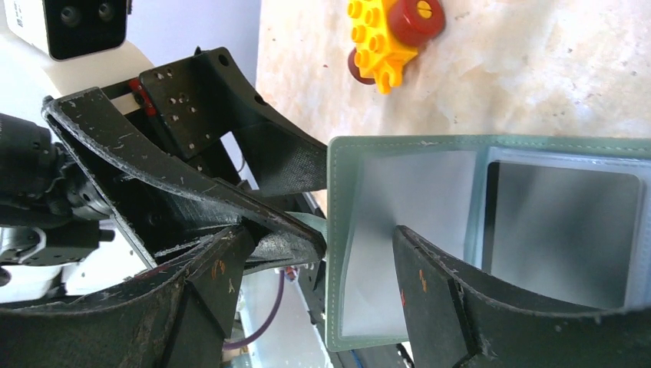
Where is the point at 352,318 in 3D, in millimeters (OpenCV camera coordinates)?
(13, 63, 158)

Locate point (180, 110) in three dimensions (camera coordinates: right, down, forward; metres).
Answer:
(-0.081, -0.042, 0.183)

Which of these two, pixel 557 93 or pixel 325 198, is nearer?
pixel 557 93

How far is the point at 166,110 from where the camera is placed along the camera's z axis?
176 millimetres

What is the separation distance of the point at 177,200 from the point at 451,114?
0.141 meters

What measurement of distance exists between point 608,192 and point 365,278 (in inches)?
3.83

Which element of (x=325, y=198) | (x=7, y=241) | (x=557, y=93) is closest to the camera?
(x=557, y=93)

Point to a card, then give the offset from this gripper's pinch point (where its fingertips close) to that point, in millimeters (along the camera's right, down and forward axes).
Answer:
(564, 230), offset (96, -3, -22)

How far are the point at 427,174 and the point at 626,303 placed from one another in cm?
7.9

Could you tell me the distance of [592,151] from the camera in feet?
0.381

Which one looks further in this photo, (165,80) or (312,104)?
(312,104)

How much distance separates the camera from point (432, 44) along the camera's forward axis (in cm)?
18.2

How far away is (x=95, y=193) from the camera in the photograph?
196 millimetres

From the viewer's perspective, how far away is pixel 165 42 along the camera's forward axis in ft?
1.702

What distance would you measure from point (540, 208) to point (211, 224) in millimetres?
139

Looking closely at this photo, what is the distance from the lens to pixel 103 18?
0.531 ft

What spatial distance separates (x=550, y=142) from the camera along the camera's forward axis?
129 mm

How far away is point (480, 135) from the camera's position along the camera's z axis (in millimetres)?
149
